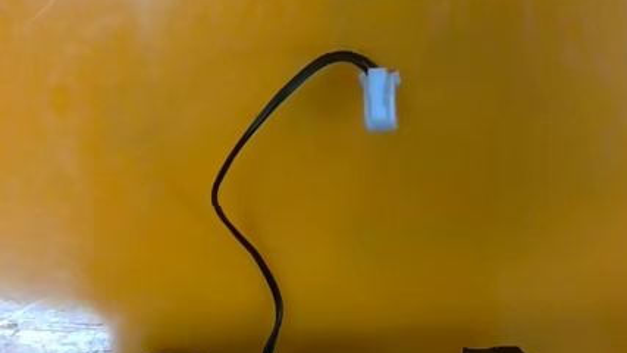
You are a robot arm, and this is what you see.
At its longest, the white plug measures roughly 0.010 meters.
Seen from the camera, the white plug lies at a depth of 0.089 meters.
